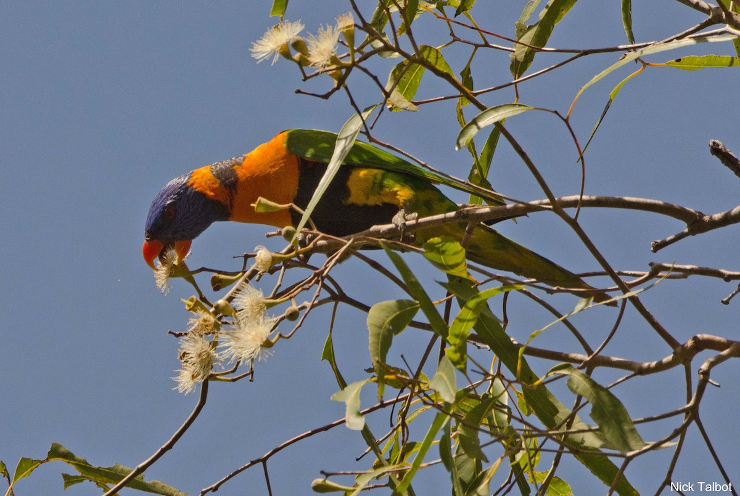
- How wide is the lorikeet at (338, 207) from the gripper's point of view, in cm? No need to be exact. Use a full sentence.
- Edge to edge, the lorikeet at (338, 207) spans 7 centimeters.
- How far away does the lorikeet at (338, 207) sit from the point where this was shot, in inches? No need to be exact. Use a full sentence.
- The lorikeet at (338, 207) lies at roughly 27 inches from the camera.
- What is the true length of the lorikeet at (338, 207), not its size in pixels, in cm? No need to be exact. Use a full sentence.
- The real-world length of the lorikeet at (338, 207) comes to approximately 30 centimeters.
